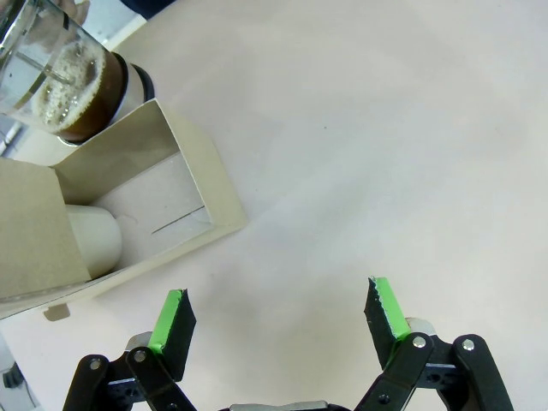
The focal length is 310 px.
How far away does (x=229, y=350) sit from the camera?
9.48 inches

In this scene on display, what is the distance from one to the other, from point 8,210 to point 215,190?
0.411ft

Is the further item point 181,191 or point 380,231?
point 181,191

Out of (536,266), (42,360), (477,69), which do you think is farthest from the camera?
(42,360)

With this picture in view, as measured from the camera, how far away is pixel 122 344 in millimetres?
254

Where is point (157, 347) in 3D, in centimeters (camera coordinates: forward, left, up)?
(9.4, 4.0, -4.7)

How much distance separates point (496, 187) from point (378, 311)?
196 millimetres

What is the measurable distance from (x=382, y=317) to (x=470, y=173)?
0.612 feet

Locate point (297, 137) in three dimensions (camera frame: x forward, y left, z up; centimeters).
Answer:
(24.7, -1.9, 5.9)

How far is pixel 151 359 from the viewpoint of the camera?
87 millimetres

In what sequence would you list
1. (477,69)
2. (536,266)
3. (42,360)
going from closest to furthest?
(536,266)
(477,69)
(42,360)

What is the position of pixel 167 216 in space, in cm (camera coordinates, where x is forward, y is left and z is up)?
(25.7, 9.2, -0.5)

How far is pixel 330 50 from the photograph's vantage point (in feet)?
0.817

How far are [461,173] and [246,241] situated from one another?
0.618 ft

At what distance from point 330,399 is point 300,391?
0.026m

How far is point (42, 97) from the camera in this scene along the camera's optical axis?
15.0cm

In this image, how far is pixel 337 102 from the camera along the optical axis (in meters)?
0.245

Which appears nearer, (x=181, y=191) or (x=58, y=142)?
(x=181, y=191)

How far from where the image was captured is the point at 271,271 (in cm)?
24.2

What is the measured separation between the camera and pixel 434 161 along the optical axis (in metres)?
0.230

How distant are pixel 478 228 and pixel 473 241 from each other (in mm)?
12

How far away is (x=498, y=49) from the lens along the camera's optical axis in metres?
0.227

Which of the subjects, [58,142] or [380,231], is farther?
[58,142]
